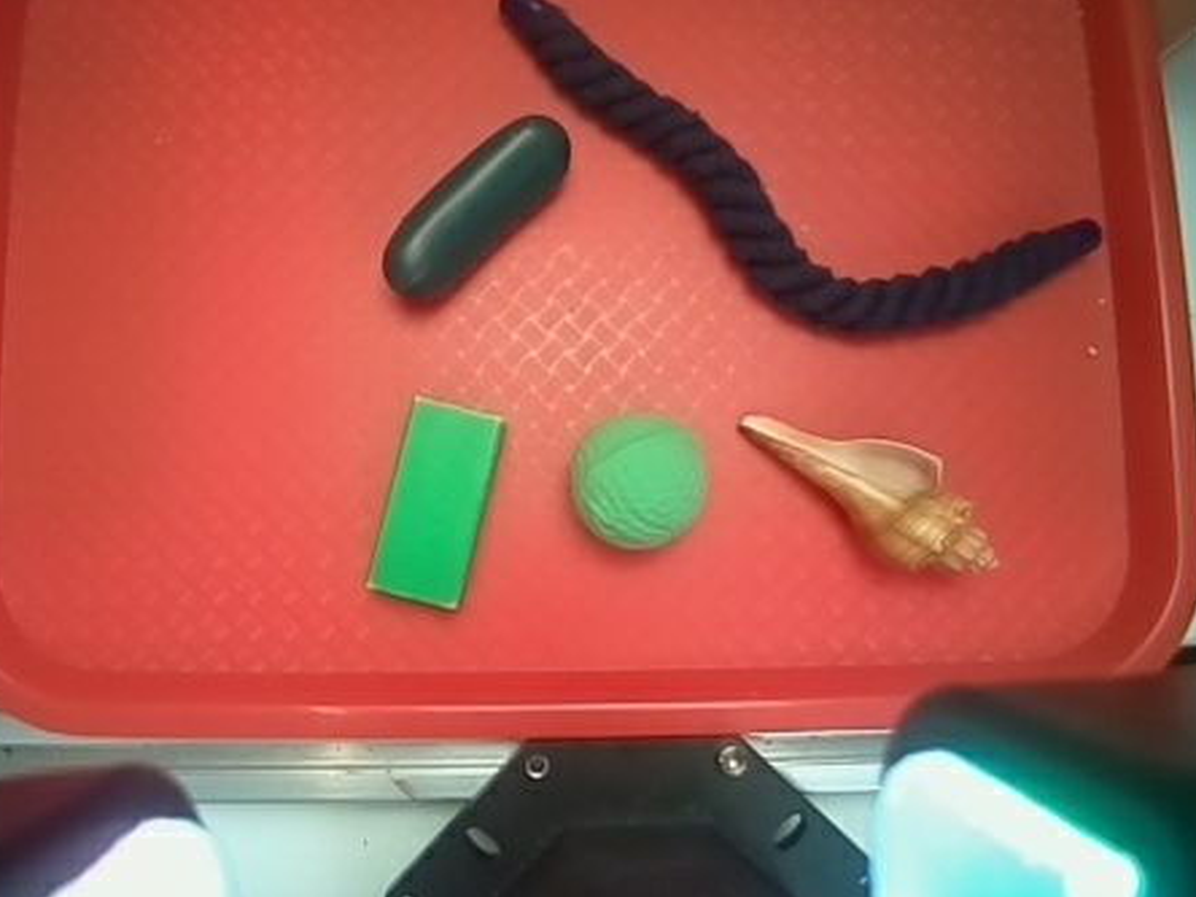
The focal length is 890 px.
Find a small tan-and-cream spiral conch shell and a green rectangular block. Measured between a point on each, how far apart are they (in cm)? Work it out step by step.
Small tan-and-cream spiral conch shell: pixel (876, 496), depth ~ 27.1 cm
Green rectangular block: pixel (437, 502), depth ~ 27.7 cm
Difference in the image plane ~ 13.5 cm
Depth difference = 27.7 - 27.1 = 0.6 cm
Straight-line distance = sqrt(difference in the image plane**2 + depth difference**2) = sqrt(13.5**2 + 0.6**2) = 13.5 cm
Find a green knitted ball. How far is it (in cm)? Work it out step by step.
Pixel: (637, 483)
Edge pixels: (572, 482), (707, 482)
Span in pixels = 707 - 572 = 135 px
Physical span ~ 3.9 cm
Distance from the camera = focal length * physical span / span in pixels = 890 * 3.9 / 135 = 25.7 cm
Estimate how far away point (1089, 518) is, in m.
0.29
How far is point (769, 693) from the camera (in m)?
0.28
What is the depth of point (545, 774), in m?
0.28
